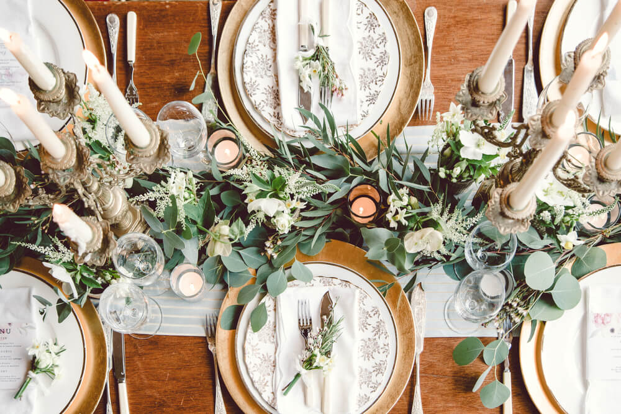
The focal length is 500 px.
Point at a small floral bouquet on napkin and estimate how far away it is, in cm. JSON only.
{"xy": [318, 349], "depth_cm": 77.7}
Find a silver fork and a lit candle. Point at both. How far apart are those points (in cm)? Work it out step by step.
Silver fork: at (427, 84), depth ≈ 86.2 cm
Lit candle: at (542, 164), depth ≈ 52.0 cm
Offset in the image plane ≈ 17.2 cm
Depth offset = 86.2 - 52.0 = 34.2 cm
Total distance = √(offset in the image plane² + depth offset²) = √(17.2² + 34.2²) = 38.3 cm
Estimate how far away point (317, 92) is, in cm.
85.1
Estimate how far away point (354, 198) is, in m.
0.779
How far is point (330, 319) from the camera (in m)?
0.795
